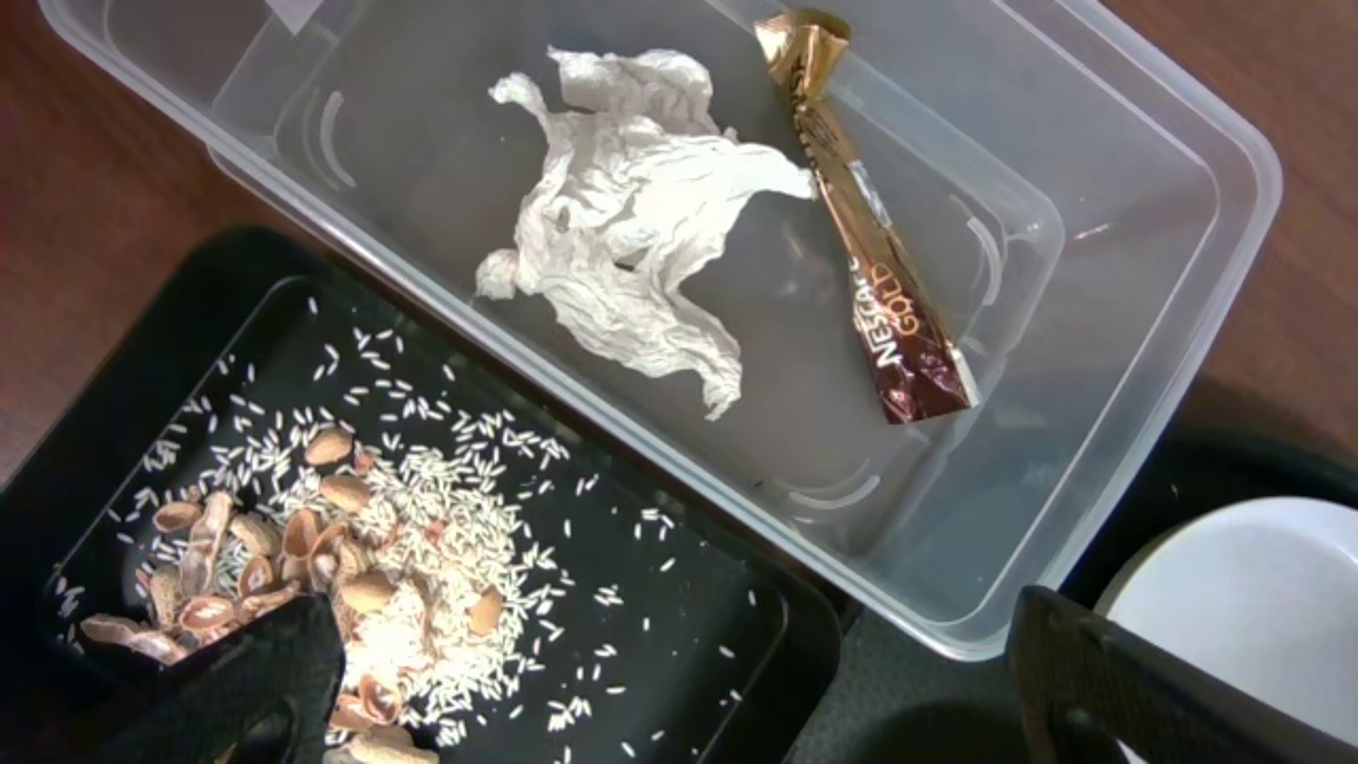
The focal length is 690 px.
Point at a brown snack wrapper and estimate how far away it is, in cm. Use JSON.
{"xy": [921, 374], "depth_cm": 27.1}
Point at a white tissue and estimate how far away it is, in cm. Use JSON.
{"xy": [648, 183], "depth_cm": 24.4}
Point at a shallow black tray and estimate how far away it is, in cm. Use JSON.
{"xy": [228, 321], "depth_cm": 26.7}
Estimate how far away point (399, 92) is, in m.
0.28
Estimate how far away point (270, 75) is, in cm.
27.1
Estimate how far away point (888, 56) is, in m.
0.28
